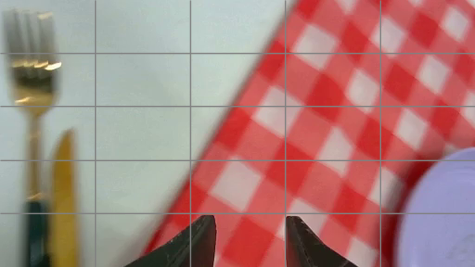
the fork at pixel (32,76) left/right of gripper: Left.
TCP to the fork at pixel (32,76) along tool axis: 10.3 centimeters.
